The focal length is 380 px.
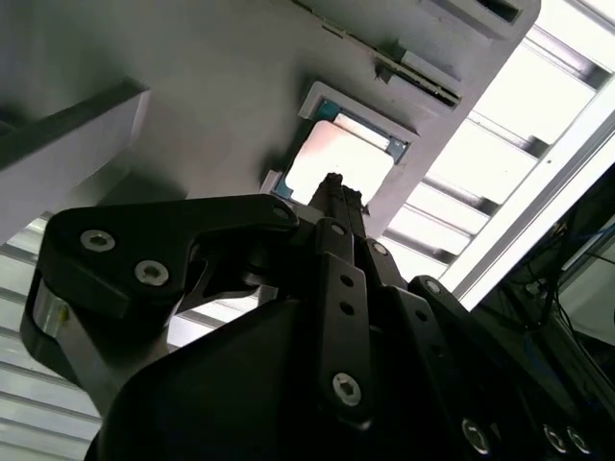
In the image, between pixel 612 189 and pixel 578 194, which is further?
pixel 612 189

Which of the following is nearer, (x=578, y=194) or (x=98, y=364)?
(x=98, y=364)

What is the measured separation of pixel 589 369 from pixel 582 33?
1.060m

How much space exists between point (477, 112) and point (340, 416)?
0.179 m

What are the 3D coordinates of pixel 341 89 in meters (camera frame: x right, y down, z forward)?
(0.017, -0.066, 0.180)

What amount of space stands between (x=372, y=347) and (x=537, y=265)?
1239mm

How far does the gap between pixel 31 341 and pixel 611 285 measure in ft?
4.703

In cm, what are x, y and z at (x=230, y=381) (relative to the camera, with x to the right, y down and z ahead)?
(-1.3, 2.6, 6.3)

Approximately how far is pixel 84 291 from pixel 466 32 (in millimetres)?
177

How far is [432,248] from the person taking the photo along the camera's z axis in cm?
23.6

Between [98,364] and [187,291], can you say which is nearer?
[98,364]

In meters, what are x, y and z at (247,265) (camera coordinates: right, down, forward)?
(-0.016, 0.010, 0.107)

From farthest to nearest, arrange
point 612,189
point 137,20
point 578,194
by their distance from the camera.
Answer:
point 612,189
point 578,194
point 137,20

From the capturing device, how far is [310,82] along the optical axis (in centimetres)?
17.9

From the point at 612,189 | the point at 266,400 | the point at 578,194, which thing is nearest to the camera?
the point at 266,400

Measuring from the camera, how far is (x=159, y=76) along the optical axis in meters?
0.178

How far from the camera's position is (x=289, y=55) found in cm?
17.3

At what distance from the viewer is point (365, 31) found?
16.7cm

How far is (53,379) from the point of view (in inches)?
12.00

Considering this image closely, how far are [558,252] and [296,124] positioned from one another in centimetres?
111.4

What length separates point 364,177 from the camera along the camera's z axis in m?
0.187

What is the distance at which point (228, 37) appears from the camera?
0.556ft

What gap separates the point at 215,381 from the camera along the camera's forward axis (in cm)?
6.2
